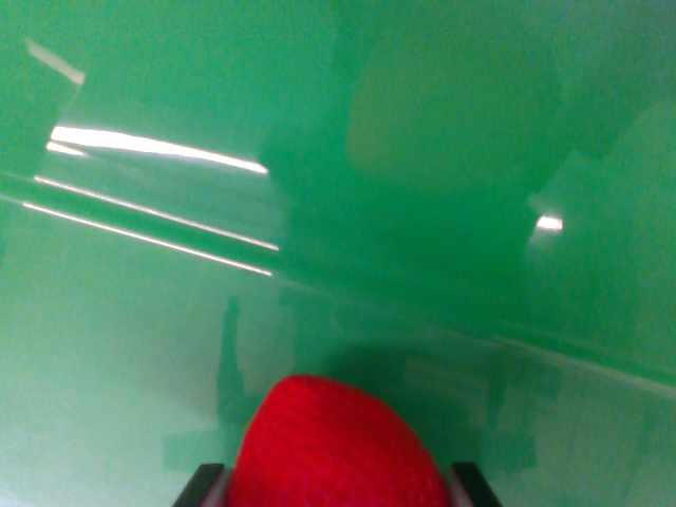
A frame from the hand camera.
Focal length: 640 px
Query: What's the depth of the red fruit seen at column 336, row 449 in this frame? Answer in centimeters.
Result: Around 13.7 cm.
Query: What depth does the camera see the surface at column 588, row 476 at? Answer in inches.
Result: Around 6.6 in.
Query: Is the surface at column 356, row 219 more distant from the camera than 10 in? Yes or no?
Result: No.
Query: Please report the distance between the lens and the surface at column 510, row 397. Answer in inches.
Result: Around 6.7 in.
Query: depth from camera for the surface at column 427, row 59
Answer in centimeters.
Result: Around 17.0 cm.
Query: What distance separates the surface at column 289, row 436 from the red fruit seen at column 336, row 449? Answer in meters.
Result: Around 0.012 m.
